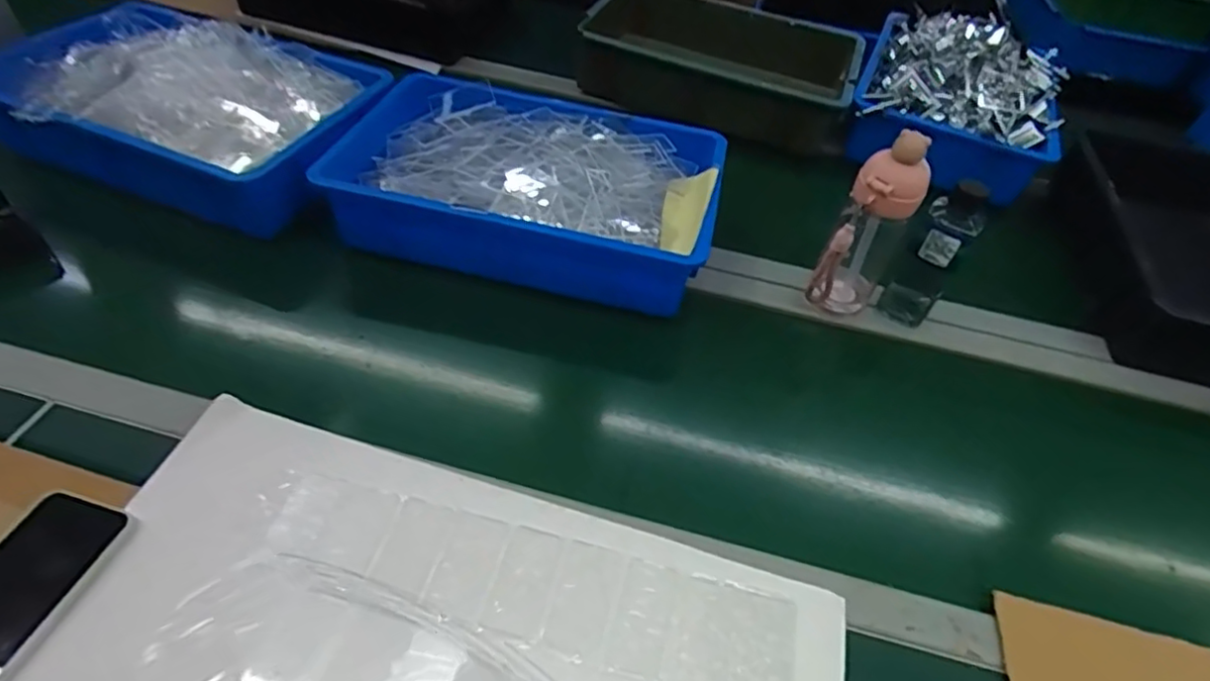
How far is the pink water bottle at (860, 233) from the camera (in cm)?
65.0
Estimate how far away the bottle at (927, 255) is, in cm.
68.1
